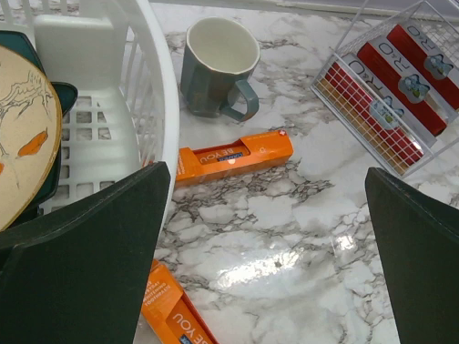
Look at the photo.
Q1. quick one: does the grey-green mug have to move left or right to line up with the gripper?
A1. right

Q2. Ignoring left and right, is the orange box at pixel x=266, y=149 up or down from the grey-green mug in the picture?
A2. down

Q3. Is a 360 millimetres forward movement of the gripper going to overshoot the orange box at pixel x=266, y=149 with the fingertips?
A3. yep

